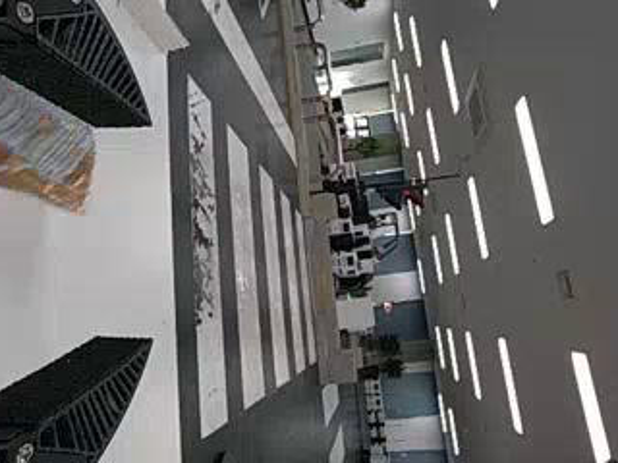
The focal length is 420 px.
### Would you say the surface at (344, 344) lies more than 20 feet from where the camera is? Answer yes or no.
yes

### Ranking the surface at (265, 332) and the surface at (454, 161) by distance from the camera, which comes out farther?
the surface at (454, 161)

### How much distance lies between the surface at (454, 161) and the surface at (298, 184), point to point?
about 9.2 feet

